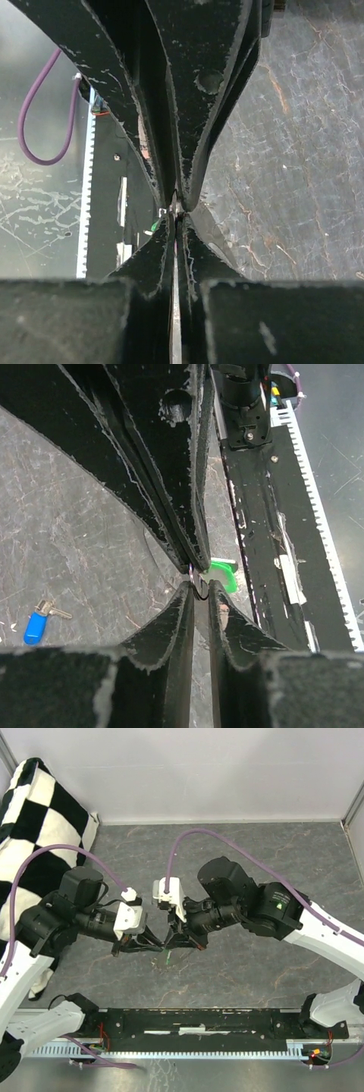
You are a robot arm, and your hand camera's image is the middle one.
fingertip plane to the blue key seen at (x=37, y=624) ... 4.8 inches
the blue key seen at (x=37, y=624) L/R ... Left
